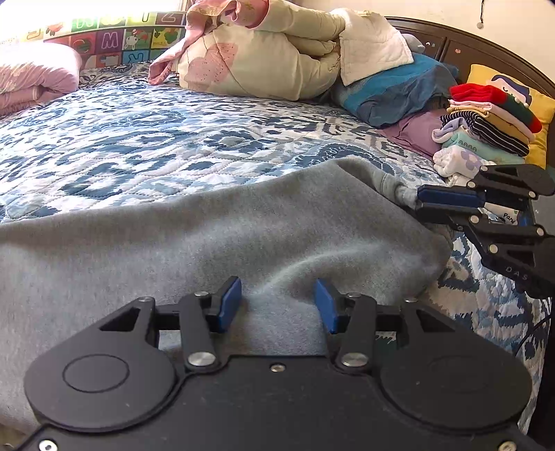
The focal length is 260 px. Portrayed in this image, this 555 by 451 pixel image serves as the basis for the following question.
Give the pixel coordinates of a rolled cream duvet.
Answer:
(271, 56)

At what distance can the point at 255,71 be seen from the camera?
68.4cm

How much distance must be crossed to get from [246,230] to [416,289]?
13.0cm

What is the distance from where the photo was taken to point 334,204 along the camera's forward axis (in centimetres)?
20.3

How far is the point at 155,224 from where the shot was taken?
0.555 ft

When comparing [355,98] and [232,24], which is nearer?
[232,24]

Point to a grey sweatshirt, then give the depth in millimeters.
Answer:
(208, 243), 167 millimeters

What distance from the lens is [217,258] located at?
0.160m

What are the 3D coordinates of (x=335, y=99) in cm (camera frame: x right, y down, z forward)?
(21.0, -45.3, 85.6)

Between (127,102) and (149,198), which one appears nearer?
(149,198)

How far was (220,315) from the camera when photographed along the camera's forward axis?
0.098 metres

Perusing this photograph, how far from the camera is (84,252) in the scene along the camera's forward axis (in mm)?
139

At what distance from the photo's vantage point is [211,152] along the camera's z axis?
1.123 feet

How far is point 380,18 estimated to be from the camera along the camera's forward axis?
72.0cm

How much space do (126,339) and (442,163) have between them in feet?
1.969

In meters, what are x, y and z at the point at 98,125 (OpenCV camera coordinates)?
(-0.354, -0.194, 0.392)

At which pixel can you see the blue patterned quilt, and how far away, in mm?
(139,153), 306 mm

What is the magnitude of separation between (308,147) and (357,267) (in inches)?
12.39

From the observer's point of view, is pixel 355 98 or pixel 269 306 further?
pixel 355 98

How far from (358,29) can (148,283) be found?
3.293ft
